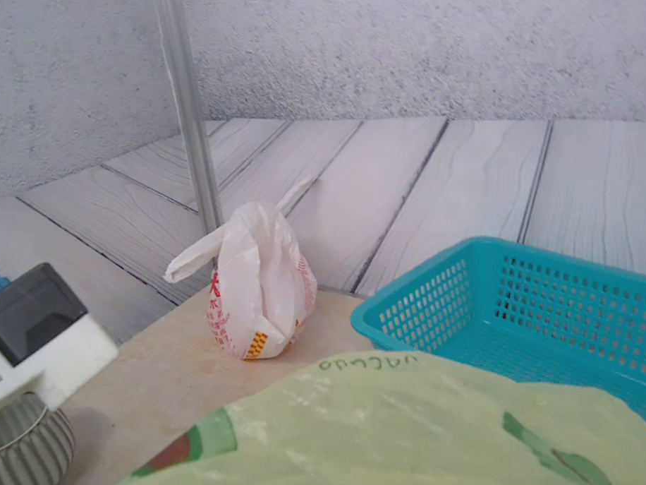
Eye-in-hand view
Relative to the camera, the spot at (397, 253) sits at a depth of 68.5 cm.
Taking depth into account, the spot at (187, 124) and the spot at (400, 310) are 43.2 cm apart.
The direct distance between the spot at (317, 219) and the spot at (599, 188) works out to 38.9 cm.
